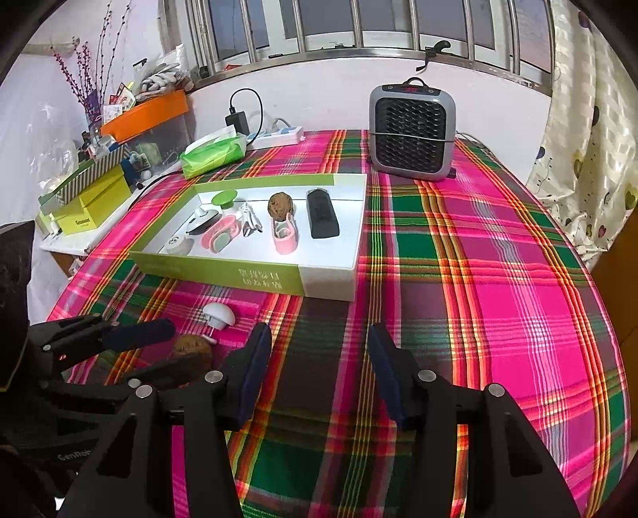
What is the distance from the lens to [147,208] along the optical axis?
372 millimetres

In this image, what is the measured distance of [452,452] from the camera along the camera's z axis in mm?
42

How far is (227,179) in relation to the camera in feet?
1.262

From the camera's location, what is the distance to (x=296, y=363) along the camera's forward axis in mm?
152

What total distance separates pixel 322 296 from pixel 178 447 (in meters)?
0.155

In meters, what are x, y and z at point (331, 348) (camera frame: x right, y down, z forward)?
(0.010, 0.054, 0.158)

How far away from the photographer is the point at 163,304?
202mm

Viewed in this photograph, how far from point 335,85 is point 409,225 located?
0.469 metres

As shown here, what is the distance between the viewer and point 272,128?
0.497 metres

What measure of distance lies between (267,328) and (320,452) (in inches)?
3.11

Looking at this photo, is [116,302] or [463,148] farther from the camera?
[463,148]

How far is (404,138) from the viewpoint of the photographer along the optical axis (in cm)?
27.3

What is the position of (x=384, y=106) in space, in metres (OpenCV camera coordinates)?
(0.086, -0.206, 0.257)

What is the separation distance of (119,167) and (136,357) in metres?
0.523

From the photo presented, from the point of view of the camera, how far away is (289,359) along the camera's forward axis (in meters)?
0.155

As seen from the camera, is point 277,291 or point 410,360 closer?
point 410,360

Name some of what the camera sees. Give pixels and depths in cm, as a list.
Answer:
- green-and-white box [255, 275]: 18.2 cm
- grey heater [413, 132]: 26.2 cm

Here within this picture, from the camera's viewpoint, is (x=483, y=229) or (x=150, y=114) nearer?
(x=483, y=229)
